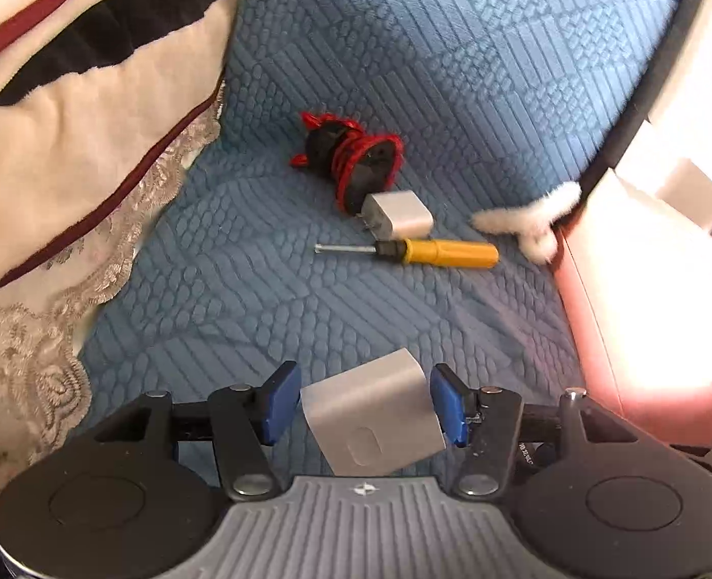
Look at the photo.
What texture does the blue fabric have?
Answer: Quilted, with raised lines and rounded bumps
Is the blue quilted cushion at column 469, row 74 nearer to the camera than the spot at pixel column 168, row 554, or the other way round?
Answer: spot at pixel column 168, row 554
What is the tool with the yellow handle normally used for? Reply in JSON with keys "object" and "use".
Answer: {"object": "screwdriver", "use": "turning screws"}
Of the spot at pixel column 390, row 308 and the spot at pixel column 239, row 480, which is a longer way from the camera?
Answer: spot at pixel column 390, row 308
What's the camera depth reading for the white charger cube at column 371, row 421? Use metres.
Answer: 0.14
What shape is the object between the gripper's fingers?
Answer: It is a box shape with rounded edges.
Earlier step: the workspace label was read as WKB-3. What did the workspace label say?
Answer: The workspace label said WKB-3.
